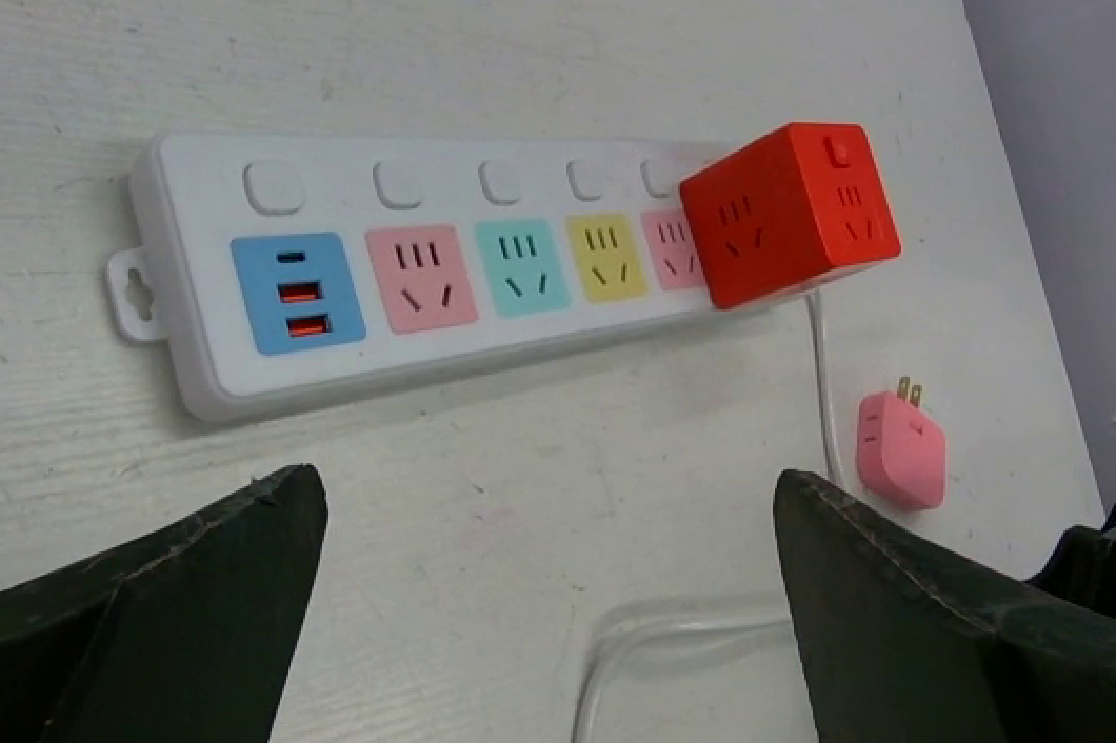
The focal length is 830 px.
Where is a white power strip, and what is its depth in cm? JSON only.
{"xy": [319, 270], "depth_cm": 24.2}
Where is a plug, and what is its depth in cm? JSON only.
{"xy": [902, 445], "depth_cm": 45.8}
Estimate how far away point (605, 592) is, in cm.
32.5
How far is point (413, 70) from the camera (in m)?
0.317
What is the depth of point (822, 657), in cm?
12.1
